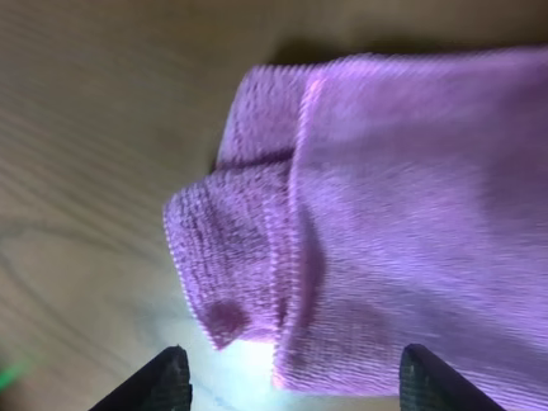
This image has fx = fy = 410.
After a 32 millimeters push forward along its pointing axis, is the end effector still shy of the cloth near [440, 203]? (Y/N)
Y
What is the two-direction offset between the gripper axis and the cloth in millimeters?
right: 54 millimeters, up: 17 millimeters
